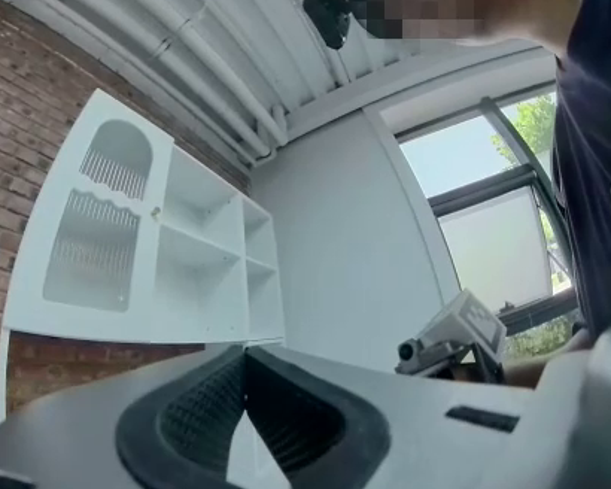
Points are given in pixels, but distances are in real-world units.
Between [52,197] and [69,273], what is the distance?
0.588 ft

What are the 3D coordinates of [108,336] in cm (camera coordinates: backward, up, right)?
(-31.6, -19.0, -37.8)

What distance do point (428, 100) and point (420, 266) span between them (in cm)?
130.8

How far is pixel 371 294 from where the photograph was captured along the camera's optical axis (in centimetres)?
125.2

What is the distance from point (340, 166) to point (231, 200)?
90.0 centimetres

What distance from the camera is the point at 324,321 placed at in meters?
1.292

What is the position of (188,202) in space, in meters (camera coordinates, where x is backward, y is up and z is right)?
(-0.951, 0.205, -0.545)

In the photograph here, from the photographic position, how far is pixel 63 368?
0.357 meters

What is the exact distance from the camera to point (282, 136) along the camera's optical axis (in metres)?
1.501

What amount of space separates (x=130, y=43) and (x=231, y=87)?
1.947 ft

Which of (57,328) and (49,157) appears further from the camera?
(49,157)

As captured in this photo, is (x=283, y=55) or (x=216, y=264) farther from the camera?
(x=283, y=55)

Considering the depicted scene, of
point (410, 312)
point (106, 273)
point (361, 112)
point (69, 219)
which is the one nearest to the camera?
point (69, 219)

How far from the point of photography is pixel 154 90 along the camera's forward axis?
3.123ft

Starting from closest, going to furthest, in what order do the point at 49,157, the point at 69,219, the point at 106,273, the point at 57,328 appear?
the point at 57,328
the point at 69,219
the point at 106,273
the point at 49,157

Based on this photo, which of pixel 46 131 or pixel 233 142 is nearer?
pixel 46 131

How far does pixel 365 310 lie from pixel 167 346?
0.999 meters

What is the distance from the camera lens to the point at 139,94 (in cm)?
89.5

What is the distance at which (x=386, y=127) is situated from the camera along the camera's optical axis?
4.999ft

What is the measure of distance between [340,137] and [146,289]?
1.662 metres

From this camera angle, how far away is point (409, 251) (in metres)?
1.254

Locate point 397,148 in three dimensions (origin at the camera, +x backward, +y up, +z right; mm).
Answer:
(-1456, 629, 632)

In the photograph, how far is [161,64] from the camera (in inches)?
32.53
